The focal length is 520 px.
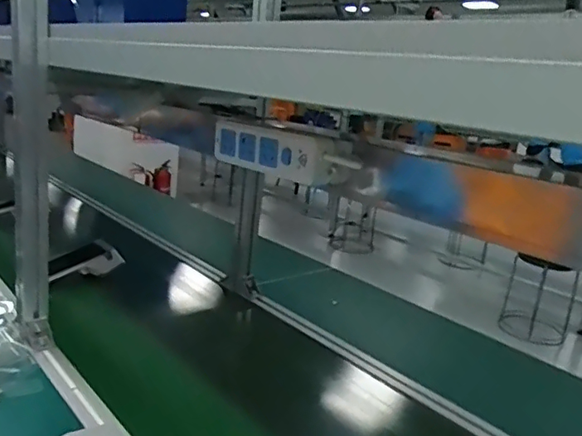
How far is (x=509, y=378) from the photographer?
1.530 m

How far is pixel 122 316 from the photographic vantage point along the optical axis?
134.7 cm

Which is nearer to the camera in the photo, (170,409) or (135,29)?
(135,29)

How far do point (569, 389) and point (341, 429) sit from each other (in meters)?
0.664

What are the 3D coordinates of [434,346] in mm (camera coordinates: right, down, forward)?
(421, 379, 1537)

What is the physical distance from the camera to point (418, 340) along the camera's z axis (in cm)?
152.3

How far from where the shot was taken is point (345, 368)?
1519 millimetres

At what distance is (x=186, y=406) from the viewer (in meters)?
1.463

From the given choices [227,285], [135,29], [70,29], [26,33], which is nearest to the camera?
[135,29]

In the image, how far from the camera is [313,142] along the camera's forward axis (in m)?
0.577

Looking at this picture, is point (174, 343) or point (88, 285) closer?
point (88, 285)

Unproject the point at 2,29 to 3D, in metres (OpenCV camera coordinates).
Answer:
(-0.627, -0.410, 1.136)

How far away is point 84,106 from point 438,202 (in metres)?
1.009

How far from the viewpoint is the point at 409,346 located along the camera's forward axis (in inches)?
59.84

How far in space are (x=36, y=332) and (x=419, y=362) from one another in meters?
1.053

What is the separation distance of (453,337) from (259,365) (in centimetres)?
56.8

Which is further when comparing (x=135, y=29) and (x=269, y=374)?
(x=269, y=374)

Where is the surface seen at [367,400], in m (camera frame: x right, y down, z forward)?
(0.225, 0.535, 1.529)

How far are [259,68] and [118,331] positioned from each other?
2.637ft

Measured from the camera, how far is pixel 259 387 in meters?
1.502

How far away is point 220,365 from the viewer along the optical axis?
1.484 metres

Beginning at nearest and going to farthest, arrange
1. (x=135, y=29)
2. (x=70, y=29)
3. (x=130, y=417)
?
(x=135, y=29) < (x=70, y=29) < (x=130, y=417)

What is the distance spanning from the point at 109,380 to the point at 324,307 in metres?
0.607
